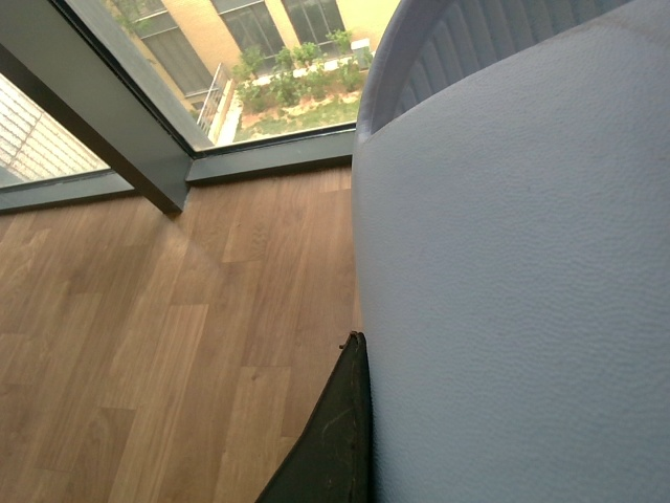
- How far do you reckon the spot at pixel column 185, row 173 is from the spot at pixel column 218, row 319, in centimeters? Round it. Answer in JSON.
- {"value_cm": 49}
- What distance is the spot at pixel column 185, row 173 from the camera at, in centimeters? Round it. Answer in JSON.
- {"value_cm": 117}
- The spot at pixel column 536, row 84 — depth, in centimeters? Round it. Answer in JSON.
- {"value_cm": 6}
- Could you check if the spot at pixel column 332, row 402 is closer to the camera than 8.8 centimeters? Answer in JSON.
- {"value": true}
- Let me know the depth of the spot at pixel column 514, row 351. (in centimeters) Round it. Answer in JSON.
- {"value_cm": 6}
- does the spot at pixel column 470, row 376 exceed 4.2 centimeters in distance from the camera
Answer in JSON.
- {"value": true}
